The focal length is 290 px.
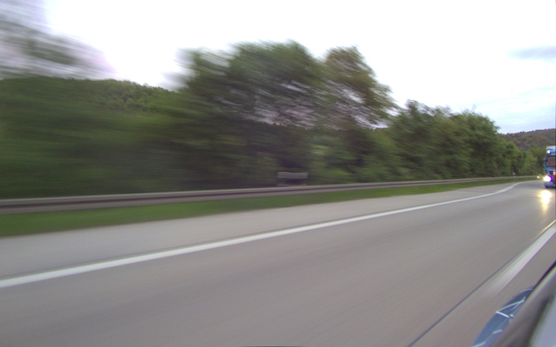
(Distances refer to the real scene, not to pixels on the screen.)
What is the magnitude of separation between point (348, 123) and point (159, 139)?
55.0 feet

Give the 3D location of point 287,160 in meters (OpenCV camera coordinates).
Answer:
(0.87, -0.59, 18.04)

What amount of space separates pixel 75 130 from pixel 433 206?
14529 millimetres

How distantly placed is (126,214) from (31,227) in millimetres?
2036

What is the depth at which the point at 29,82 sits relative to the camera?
1025cm

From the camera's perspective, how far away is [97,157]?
1161 cm

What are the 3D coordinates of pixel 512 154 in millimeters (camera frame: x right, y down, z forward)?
(51585, -3329, 62274)

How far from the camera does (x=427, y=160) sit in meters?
30.5

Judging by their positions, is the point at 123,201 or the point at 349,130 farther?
the point at 349,130

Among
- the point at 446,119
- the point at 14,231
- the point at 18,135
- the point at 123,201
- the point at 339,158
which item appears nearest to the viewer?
the point at 14,231

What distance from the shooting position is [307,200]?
12.3 metres

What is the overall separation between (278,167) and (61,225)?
13.5 m

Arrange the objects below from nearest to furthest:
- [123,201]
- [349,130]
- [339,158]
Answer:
1. [123,201]
2. [339,158]
3. [349,130]

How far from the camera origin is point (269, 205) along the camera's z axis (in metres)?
11.0

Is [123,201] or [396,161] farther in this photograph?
[396,161]

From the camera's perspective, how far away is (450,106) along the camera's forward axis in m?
36.9

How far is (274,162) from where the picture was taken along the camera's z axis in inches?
713

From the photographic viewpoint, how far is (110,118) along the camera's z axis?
12.1 meters

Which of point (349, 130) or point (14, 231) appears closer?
point (14, 231)

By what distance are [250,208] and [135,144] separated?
6833mm

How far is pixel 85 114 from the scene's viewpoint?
450 inches

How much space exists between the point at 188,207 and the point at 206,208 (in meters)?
0.65

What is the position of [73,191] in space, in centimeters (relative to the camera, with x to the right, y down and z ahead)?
(-702, 72, 1005)
